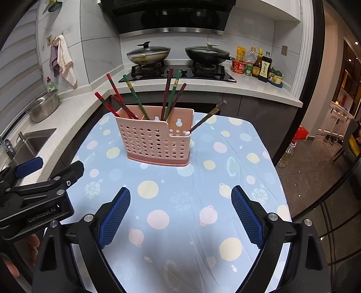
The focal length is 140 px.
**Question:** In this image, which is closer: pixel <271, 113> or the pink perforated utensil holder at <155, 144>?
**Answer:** the pink perforated utensil holder at <155, 144>

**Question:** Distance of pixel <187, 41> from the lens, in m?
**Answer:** 0.938 metres

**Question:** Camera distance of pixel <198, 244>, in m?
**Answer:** 0.241 metres

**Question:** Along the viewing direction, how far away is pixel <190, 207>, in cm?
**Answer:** 30.1 centimetres

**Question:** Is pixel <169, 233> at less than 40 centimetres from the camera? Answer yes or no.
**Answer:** yes

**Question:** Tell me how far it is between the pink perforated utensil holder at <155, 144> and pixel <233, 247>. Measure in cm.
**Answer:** 29.9 centimetres

